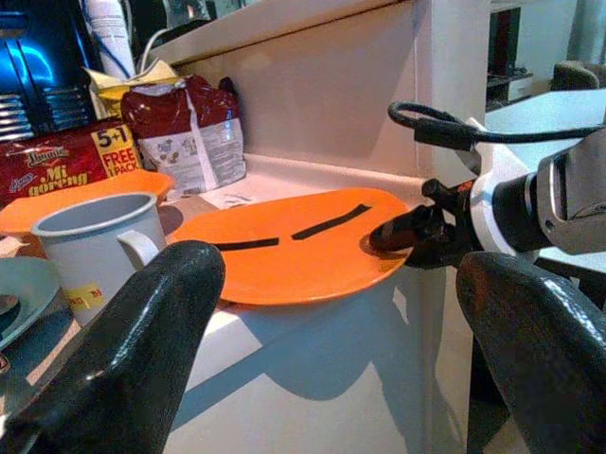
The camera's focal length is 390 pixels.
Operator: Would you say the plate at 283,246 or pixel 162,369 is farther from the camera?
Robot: The plate at 283,246
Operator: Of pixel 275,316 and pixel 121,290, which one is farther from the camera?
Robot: Pixel 275,316
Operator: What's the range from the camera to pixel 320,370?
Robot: 360 millimetres
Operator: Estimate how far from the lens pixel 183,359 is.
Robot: 78 millimetres
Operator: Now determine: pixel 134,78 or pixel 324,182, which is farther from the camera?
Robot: Pixel 134,78
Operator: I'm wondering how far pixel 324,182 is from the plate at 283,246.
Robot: 175 millimetres
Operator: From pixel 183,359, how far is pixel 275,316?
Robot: 210 millimetres
